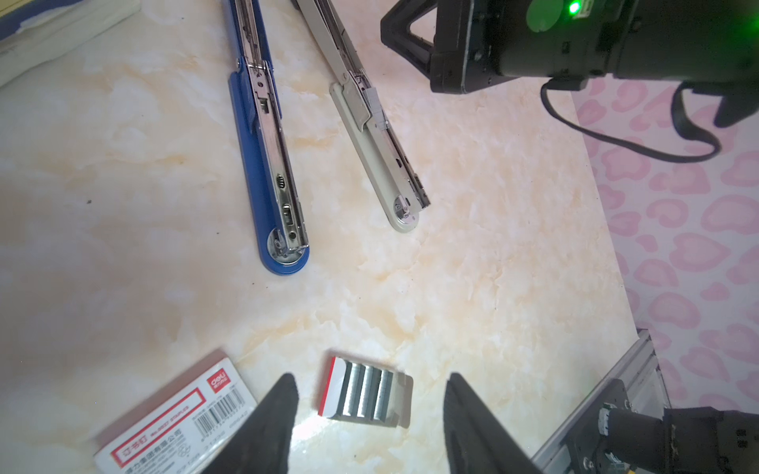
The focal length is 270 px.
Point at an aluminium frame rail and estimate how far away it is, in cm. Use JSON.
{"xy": [632, 358], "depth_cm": 50.6}
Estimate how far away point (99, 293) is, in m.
0.151
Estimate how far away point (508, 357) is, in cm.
32.5
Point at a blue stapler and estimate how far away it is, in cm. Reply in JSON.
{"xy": [267, 135], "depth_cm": 19.4}
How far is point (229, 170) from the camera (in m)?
0.201
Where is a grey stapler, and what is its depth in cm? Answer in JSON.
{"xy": [370, 123], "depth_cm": 24.8}
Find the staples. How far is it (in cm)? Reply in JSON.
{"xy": [366, 394], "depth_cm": 21.6}
